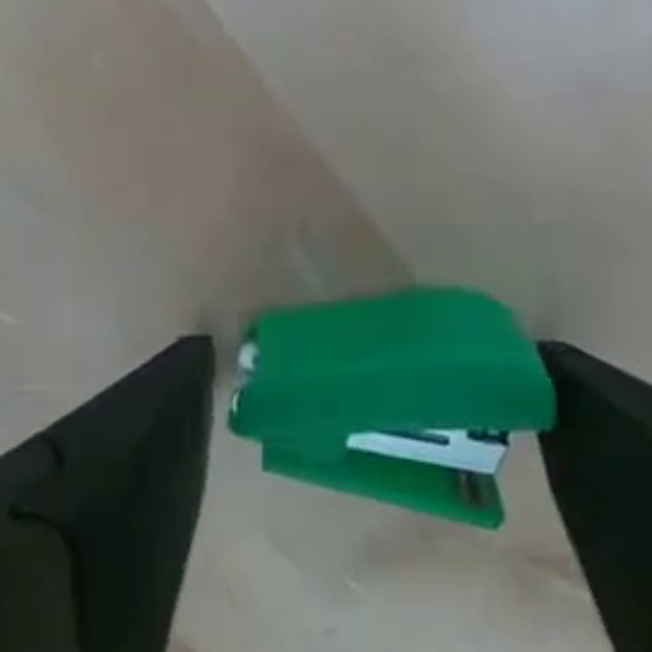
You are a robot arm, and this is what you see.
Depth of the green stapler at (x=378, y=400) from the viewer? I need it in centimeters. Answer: roughly 9.0 cm
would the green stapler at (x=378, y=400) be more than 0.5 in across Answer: yes
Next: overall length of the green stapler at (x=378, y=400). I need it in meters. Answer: roughly 0.038 m
